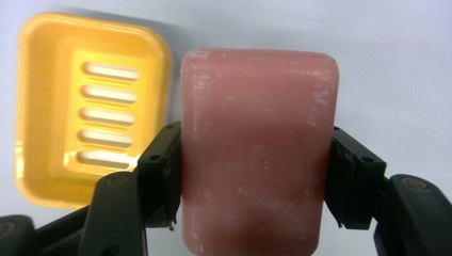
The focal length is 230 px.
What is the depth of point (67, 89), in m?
0.17
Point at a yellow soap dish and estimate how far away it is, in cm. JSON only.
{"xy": [87, 107], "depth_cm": 17.5}
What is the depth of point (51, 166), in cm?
17.2
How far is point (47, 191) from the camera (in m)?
0.17
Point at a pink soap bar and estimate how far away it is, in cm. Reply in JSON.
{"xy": [258, 148], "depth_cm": 7.1}
